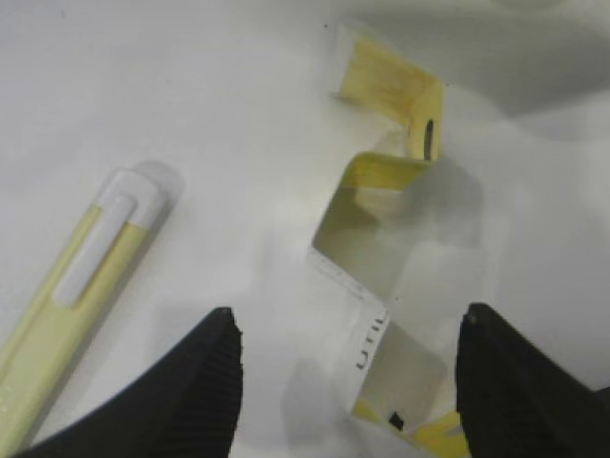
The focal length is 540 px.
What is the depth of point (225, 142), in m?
0.157
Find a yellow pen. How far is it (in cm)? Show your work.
Pixel: (61, 313)
Edges: (35, 294), (91, 328)
Apparent span = sqrt((91 - 35)**2 + (328 - 294)**2) = 66 px
True span ~ 1.6 cm
Distance from the camera = focal length * true span / apparent span = 540 * 1.6 / 66 = 13.1 cm
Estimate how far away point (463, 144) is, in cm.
16.9
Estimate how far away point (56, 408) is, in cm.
14.0
